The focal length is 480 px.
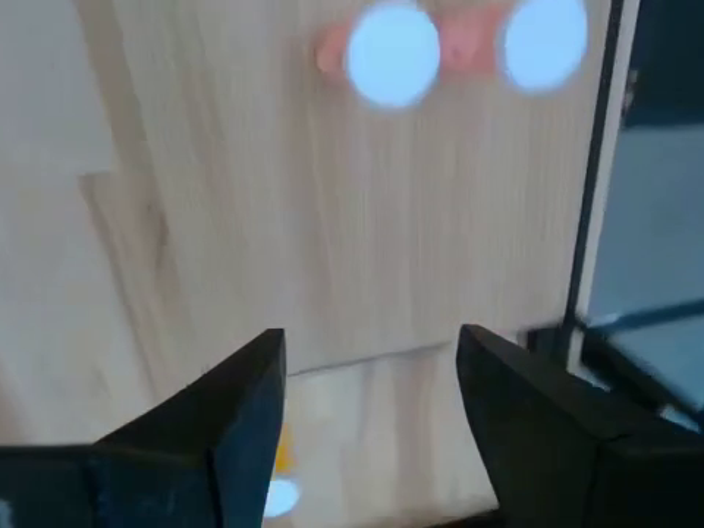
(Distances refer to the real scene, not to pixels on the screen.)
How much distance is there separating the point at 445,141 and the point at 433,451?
0.25m

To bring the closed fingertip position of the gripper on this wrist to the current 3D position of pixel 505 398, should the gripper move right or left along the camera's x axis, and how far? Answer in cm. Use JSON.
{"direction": "right", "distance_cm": 2.0}

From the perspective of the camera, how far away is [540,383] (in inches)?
3.00

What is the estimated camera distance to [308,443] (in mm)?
326

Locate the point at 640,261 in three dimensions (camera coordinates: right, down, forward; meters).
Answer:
(0.865, -0.006, 1.467)

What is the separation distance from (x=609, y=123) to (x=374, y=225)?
0.14 meters

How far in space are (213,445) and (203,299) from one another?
6.27 inches

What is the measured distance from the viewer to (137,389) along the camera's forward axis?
0.28 metres

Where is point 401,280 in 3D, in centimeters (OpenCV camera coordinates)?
(2.3, 0.8, 23.2)

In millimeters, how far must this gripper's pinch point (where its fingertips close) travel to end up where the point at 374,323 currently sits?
131

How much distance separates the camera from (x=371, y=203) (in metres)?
0.21

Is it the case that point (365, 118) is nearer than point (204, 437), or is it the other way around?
point (204, 437)

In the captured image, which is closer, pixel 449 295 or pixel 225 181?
pixel 225 181

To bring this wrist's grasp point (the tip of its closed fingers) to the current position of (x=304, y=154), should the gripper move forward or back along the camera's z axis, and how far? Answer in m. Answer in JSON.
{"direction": "forward", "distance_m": 0.085}

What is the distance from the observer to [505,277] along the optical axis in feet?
0.81

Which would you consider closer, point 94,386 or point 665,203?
point 94,386

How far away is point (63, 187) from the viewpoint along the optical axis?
218 millimetres

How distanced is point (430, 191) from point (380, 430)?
0.636 feet

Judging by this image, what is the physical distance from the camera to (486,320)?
256mm

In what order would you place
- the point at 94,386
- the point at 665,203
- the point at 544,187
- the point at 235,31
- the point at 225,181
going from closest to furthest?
the point at 235,31 < the point at 225,181 < the point at 544,187 < the point at 94,386 < the point at 665,203

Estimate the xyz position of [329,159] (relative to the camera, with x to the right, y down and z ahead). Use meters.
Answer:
(-0.010, -0.043, 0.198)

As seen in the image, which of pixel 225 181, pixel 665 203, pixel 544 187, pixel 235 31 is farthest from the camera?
pixel 665 203

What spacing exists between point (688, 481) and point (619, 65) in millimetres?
249

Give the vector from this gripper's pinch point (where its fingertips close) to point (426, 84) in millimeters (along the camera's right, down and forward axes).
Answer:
(15, -69, 24)

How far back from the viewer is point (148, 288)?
0.821 ft

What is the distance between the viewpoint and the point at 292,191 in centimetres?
20.0

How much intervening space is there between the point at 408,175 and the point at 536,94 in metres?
0.06
